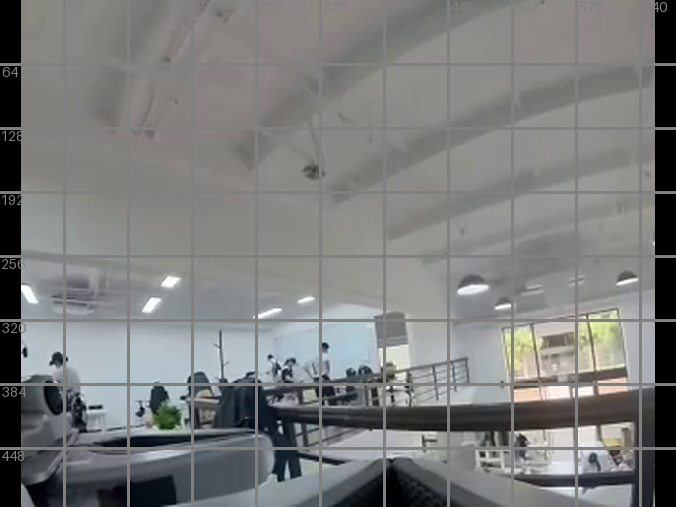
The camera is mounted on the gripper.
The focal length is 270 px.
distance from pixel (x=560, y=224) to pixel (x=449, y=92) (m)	2.8
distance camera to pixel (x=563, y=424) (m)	0.4
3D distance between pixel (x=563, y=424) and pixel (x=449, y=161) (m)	3.3
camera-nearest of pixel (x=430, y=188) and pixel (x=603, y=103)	pixel (x=603, y=103)
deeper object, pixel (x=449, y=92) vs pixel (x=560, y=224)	pixel (x=560, y=224)
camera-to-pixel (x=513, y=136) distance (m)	2.8
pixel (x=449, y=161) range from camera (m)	3.2
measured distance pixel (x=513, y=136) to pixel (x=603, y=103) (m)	1.1
